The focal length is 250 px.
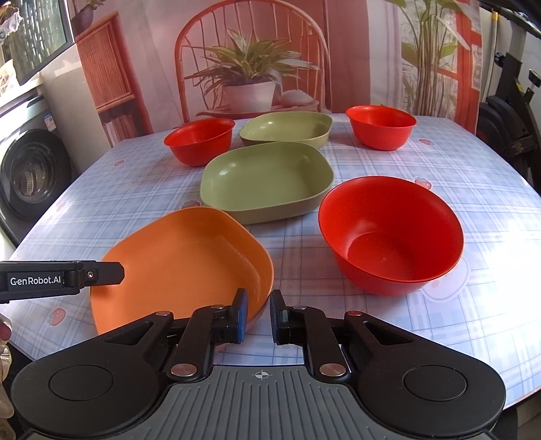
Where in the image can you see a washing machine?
(30, 173)

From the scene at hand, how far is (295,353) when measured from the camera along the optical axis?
6.28 inches

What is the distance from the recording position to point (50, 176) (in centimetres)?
103.2

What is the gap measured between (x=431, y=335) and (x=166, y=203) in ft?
1.07

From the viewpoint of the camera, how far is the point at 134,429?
1.35 inches

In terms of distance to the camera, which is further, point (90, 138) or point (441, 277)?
point (90, 138)

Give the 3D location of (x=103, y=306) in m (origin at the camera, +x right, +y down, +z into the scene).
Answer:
(-0.121, 0.054, 0.163)

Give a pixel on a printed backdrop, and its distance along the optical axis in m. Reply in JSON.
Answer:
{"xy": [254, 68], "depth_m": 0.548}

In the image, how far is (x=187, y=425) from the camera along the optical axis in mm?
38

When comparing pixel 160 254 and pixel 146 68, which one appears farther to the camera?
pixel 146 68

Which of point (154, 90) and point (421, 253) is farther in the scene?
point (154, 90)

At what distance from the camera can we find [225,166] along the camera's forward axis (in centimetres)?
32.4

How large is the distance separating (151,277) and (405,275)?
211 mm

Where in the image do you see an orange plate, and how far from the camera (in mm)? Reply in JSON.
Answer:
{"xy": [183, 261], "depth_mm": 202}

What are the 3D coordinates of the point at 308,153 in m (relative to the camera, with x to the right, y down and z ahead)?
(0.062, -0.105, 0.305)

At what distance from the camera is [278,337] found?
93mm

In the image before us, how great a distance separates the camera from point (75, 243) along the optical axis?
0.953 feet

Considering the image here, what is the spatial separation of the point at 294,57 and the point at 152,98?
0.42 m

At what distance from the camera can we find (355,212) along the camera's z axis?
0.21 m

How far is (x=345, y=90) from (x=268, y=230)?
0.55m
